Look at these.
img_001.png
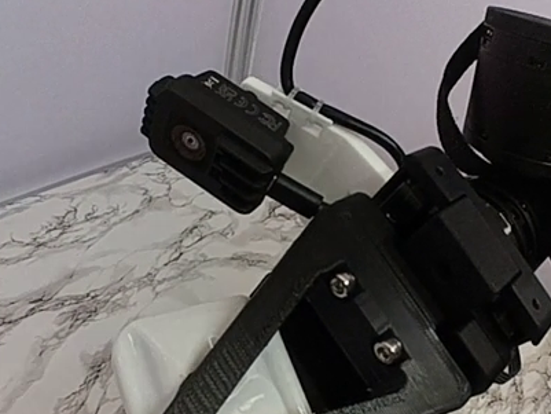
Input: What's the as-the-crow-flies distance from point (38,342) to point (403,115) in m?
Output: 0.529m
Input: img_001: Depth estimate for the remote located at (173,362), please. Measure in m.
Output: 0.114m
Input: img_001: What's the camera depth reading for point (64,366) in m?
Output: 0.357m
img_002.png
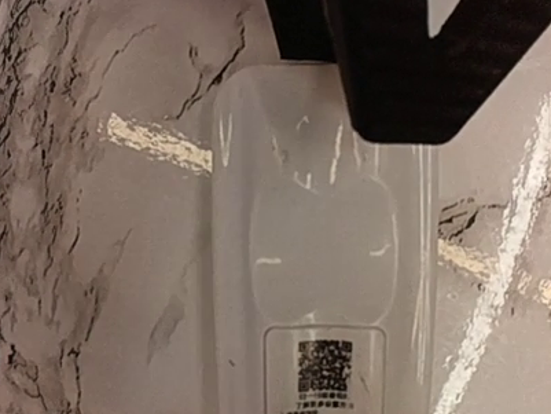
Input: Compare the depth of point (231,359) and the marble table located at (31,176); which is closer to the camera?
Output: Point (231,359)
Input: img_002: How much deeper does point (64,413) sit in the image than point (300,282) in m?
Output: 0.030m
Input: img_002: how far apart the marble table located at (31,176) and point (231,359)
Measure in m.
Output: 0.078m
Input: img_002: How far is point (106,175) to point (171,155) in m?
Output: 0.019m
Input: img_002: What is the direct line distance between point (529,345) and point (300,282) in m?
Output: 0.067m
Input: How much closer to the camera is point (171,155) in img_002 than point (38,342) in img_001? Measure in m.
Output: 0.259m
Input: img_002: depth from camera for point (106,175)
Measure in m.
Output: 0.118m
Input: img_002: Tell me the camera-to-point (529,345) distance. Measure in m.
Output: 0.105m
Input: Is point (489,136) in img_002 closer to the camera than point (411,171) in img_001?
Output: Yes
